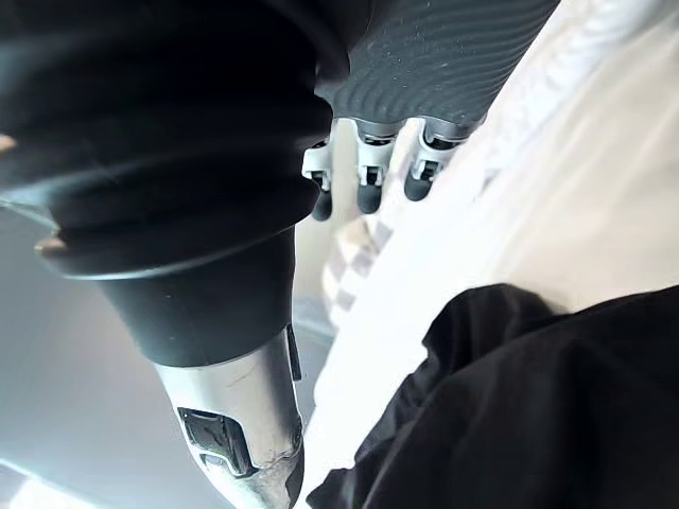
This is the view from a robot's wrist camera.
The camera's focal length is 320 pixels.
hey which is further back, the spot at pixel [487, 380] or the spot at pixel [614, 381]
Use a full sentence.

Measured from the camera, the farther of the spot at pixel [487, 380] and the spot at pixel [614, 381] is the spot at pixel [487, 380].

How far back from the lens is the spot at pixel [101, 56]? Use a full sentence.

Relative to the camera, the spot at pixel [101, 56] sits at a depth of 3.9 cm.

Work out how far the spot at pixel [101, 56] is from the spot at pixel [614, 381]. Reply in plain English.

Straight-line distance, the spot at pixel [101, 56] to the spot at pixel [614, 381]: 14.0 cm.

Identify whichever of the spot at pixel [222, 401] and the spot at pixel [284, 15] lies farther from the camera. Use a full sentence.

Of the spot at pixel [222, 401] and the spot at pixel [284, 15], the more remote from the camera is the spot at pixel [222, 401].

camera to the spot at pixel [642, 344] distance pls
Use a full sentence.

The spot at pixel [642, 344] sits 9.5 cm from the camera.

